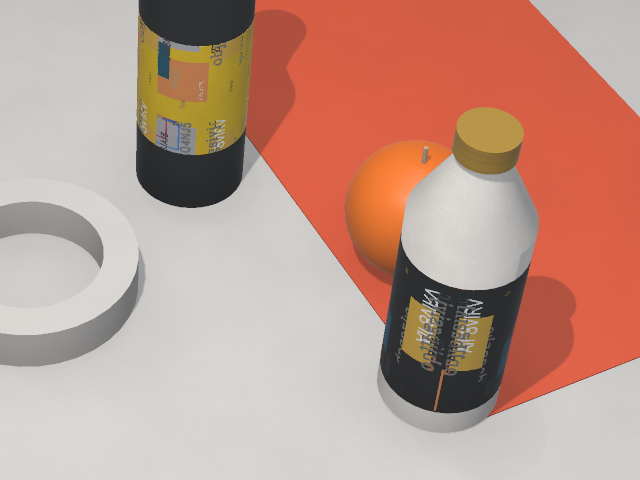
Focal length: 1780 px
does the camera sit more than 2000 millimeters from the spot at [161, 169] No.
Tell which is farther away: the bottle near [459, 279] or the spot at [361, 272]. spot at [361, 272]
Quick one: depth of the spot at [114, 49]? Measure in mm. 1072
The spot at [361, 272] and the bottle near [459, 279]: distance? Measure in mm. 156
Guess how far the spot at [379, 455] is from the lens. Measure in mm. 874
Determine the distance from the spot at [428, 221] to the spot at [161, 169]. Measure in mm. 214
